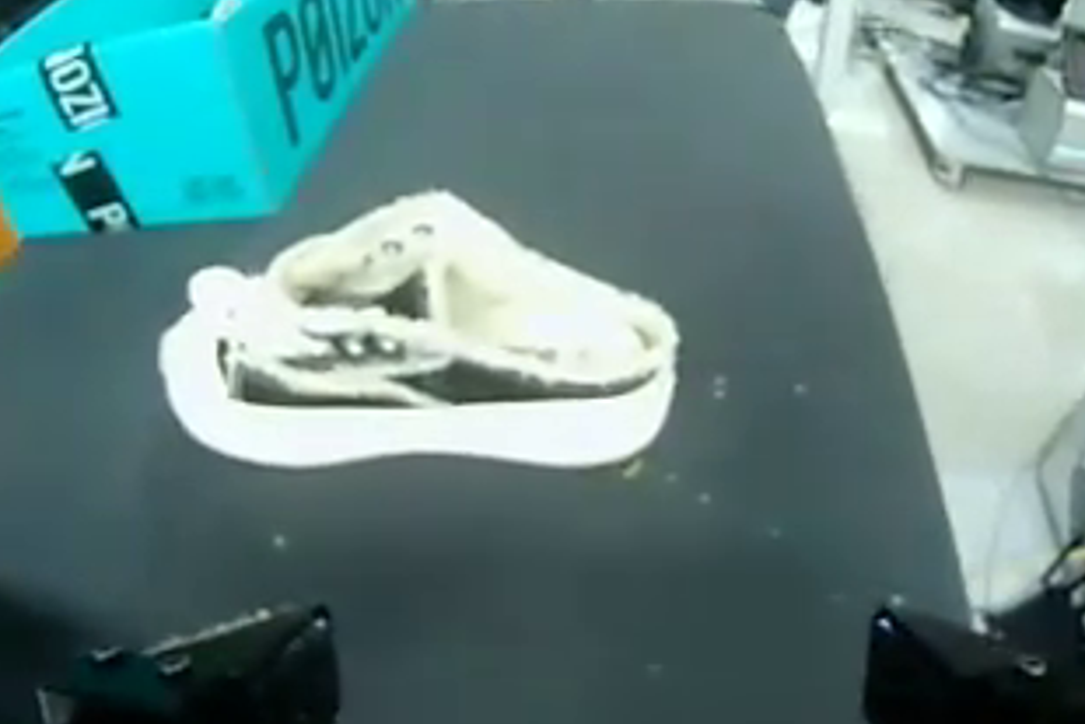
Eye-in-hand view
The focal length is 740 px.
Question: Would the shoebox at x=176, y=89 mostly fit inside a crop of the image's left half?
Answer: yes

Question: If you walked around to the far side and faced the camera, would the shoebox be on your right or left relative to the shoe?
Answer: right

